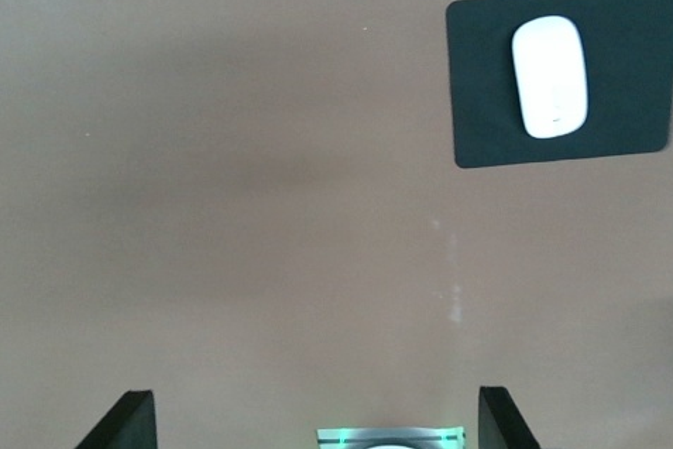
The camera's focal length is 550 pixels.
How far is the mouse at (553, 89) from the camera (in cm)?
50.8
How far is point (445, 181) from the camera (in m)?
0.563
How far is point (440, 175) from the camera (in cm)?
56.0
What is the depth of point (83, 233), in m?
0.622
